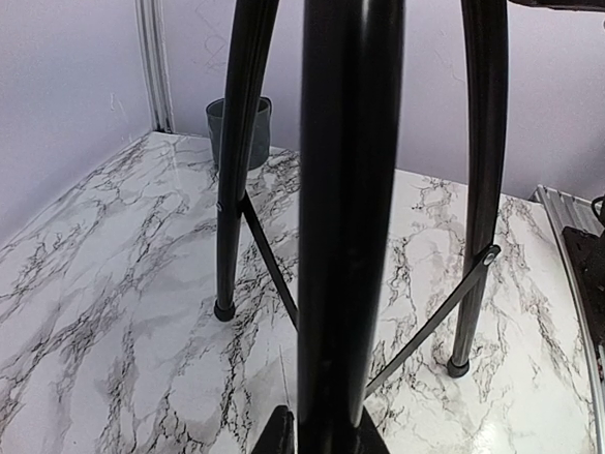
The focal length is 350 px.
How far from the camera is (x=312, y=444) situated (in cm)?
6.4

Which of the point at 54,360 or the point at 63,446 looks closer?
the point at 63,446

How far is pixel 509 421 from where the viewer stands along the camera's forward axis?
0.695 ft

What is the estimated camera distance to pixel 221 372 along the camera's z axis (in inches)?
10.07

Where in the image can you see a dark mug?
(260,142)

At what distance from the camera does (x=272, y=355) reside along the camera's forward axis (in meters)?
0.270

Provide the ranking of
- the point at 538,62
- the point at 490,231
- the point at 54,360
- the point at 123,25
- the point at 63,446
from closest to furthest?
the point at 490,231
the point at 63,446
the point at 54,360
the point at 538,62
the point at 123,25

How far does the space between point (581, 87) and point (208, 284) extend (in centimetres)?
58.1

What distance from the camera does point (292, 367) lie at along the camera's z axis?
0.262 m

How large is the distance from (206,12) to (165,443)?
616 mm

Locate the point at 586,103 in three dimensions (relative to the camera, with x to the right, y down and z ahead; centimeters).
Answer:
(43.6, -19.5, 39.1)

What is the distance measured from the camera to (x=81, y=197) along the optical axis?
449 mm

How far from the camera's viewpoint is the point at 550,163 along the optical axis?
46.9 centimetres

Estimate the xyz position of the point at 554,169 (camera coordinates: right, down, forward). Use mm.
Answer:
(419, -100, 471)

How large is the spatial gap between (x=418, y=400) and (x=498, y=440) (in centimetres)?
7.5

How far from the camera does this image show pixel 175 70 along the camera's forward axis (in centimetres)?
60.4

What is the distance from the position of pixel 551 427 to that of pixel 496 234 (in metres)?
0.248

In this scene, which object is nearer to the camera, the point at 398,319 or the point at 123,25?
the point at 398,319
